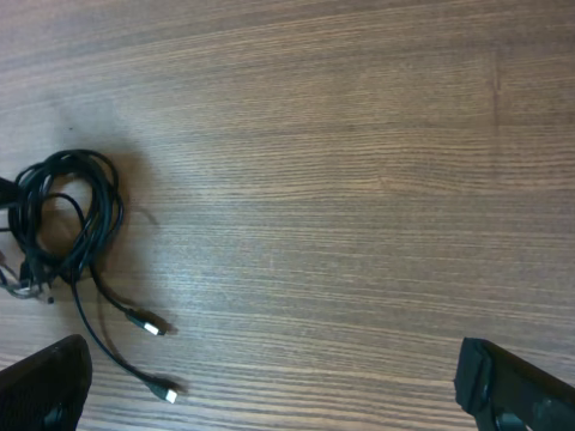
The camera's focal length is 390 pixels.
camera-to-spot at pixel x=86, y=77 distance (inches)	14.2
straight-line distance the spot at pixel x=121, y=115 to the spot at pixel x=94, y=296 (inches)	6.2
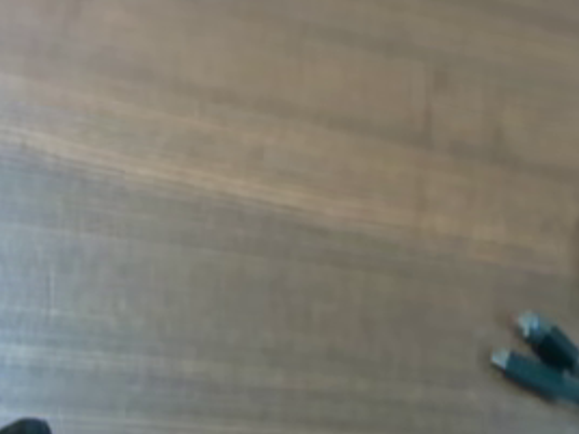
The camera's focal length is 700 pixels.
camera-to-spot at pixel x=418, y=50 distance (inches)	13.7
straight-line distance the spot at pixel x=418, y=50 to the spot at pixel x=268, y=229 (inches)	5.1
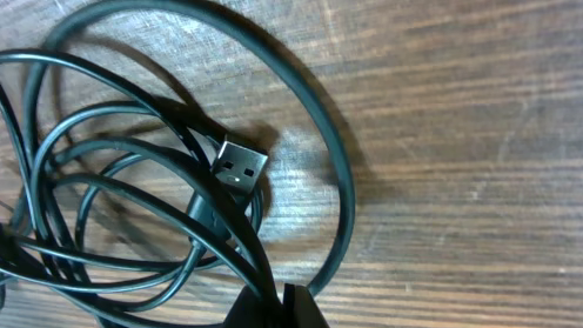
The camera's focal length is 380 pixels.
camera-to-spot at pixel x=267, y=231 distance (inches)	4.8
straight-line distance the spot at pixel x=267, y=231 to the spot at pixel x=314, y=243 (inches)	0.6
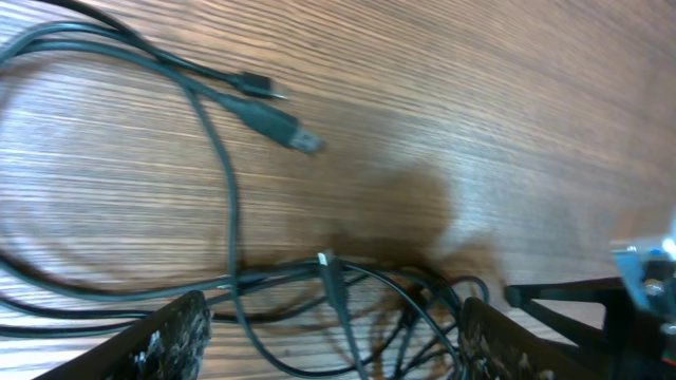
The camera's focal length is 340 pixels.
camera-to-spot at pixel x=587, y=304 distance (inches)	12.1
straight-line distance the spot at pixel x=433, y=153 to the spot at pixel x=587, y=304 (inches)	9.0
